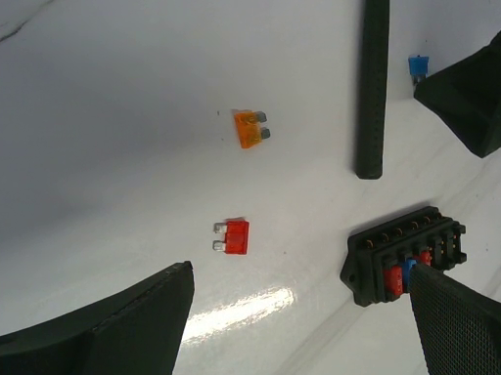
Tell me whether the red fuse @ [234, 243] or the blue fuse @ [419, 62] is closer to the end effector's fingertips.

the red fuse

